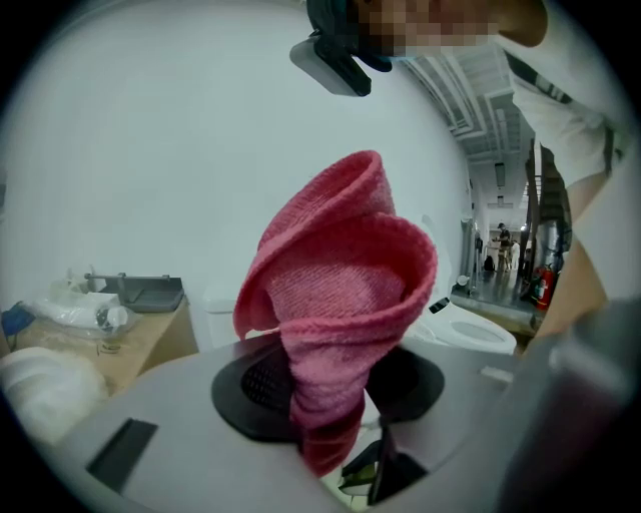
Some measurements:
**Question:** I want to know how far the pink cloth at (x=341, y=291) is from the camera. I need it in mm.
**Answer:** About 70 mm from the camera.

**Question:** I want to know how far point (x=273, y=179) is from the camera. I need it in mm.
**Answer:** About 449 mm from the camera.

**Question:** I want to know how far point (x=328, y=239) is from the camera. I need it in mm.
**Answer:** About 69 mm from the camera.

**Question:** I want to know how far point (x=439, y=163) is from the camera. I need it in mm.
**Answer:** About 1035 mm from the camera.

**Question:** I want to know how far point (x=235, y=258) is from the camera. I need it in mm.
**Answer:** About 420 mm from the camera.

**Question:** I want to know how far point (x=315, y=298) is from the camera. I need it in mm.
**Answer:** About 71 mm from the camera.

